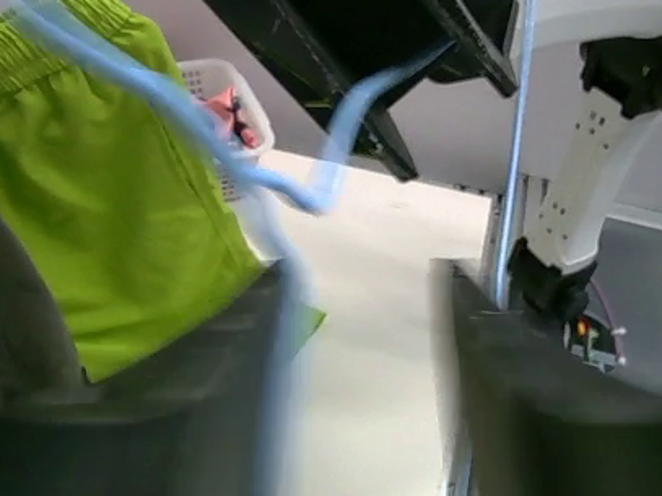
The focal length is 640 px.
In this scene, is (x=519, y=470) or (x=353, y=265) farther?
(x=353, y=265)

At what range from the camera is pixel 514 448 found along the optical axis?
0.244ft

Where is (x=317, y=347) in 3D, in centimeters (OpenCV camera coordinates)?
(-1.5, 11.4, 76.0)

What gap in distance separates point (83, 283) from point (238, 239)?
15.7cm

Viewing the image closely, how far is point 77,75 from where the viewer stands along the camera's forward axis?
0.48 metres

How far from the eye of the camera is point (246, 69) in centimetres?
101.7

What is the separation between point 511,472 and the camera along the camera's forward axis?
0.253 feet

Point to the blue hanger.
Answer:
(259, 171)

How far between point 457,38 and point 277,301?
12.4 centimetres

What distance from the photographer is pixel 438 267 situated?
849 millimetres

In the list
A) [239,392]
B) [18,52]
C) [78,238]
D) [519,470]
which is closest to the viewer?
[519,470]

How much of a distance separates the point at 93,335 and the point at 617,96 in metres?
0.54

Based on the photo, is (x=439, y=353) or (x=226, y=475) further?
(x=439, y=353)

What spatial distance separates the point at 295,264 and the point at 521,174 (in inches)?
16.08

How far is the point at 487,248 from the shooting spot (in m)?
0.89

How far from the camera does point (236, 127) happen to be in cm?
92.9

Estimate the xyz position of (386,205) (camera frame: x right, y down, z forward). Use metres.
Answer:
(0.081, -0.064, 0.943)

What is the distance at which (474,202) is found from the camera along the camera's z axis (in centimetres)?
96.0
